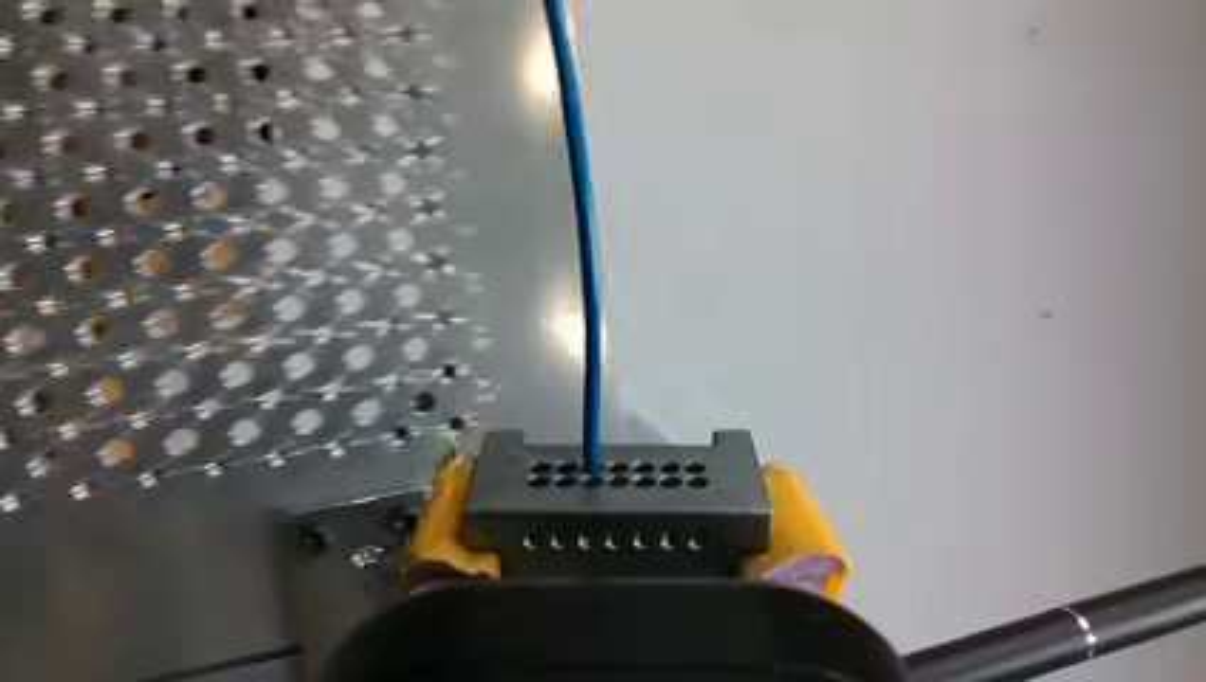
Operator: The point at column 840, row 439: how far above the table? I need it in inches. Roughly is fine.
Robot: 0 inches
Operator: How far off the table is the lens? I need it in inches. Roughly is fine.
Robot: 13 inches
